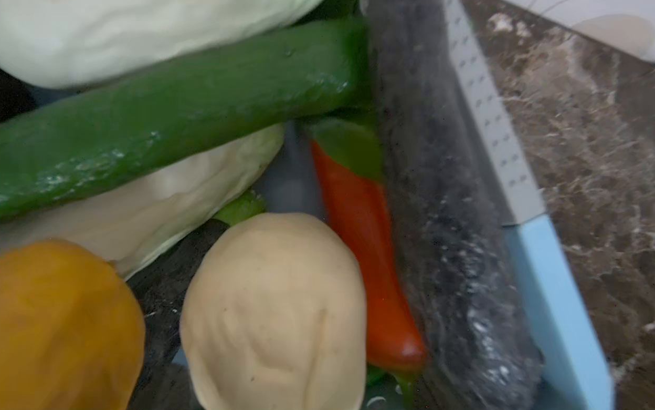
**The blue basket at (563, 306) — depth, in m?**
Approximately 0.115 meters.

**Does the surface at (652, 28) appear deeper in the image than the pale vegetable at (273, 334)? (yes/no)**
Yes.

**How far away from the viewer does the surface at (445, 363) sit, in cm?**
It's roughly 11.6 centimeters from the lens.

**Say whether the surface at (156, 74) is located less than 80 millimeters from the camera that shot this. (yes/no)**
No.

